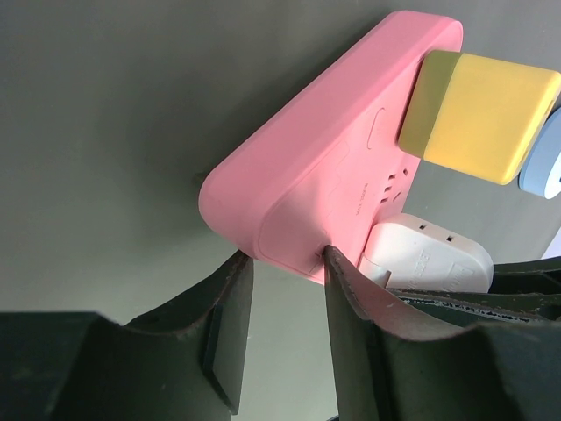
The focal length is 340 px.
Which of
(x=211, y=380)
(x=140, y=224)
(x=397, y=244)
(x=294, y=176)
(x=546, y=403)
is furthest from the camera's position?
(x=397, y=244)

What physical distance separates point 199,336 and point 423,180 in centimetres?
22.6

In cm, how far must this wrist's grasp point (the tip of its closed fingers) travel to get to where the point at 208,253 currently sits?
3.9

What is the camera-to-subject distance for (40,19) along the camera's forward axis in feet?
0.30

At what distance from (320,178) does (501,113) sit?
0.224ft

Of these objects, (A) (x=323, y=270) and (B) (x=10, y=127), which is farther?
(A) (x=323, y=270)

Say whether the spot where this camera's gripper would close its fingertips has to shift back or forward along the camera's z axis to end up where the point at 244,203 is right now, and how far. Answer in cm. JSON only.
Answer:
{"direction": "back", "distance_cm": 4.4}

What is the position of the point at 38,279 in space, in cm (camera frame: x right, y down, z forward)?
(-8.8, 2.4, 12.0)

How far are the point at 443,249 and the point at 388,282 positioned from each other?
0.102 ft

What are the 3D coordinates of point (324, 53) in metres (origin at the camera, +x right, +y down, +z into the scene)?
(0.018, -0.070, 0.151)

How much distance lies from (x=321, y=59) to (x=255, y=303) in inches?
5.29

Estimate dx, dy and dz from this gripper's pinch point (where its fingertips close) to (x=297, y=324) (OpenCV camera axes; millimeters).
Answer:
(8, 59, 87)

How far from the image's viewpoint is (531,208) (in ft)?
1.53

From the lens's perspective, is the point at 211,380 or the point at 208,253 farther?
the point at 208,253

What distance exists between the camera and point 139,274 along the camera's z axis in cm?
14.4

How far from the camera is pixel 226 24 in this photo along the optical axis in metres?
0.12

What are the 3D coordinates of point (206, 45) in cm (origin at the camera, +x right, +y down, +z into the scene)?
(-2.8, -5.8, 12.0)

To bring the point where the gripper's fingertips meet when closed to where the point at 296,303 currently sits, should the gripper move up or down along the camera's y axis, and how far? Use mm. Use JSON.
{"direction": "down", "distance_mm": 42}

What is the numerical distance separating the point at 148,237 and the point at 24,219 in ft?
0.14

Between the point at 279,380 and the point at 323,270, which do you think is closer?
the point at 323,270

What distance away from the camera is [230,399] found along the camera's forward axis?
0.10 m

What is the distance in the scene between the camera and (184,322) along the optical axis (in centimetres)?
7.1

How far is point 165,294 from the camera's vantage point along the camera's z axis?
157mm

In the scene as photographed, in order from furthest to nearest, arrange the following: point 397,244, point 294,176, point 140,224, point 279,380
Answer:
point 279,380 > point 397,244 > point 140,224 > point 294,176

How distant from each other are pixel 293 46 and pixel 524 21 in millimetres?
206

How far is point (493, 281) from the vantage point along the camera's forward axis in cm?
15.4

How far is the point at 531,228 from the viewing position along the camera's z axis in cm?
51.8
